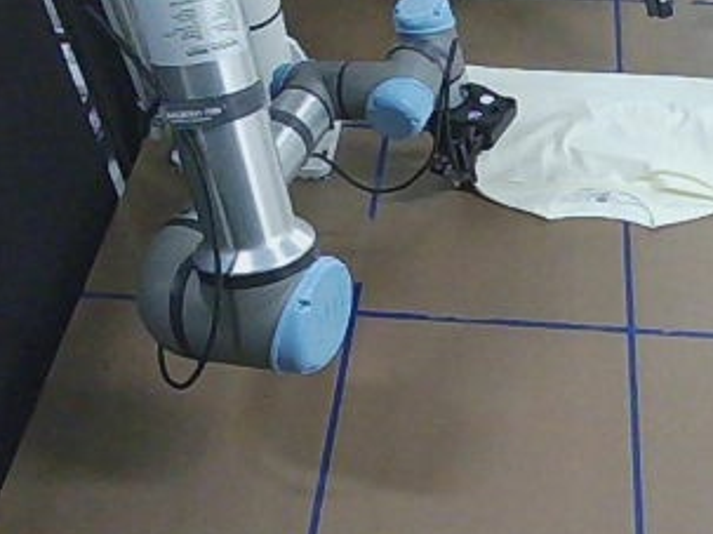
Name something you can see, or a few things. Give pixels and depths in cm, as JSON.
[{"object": "cream long-sleeve cat shirt", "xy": [643, 149], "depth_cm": 144.2}]
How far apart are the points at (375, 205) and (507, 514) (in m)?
0.560
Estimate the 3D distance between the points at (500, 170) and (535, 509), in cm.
59.6
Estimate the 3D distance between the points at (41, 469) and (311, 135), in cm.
54.6
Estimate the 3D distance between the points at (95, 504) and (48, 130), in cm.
53.6
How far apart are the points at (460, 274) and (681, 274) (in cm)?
32.9
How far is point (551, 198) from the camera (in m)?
1.371
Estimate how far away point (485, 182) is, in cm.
139.8
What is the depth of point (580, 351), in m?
1.216
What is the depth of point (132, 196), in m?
1.381
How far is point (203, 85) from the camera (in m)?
0.702
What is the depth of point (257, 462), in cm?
111.3
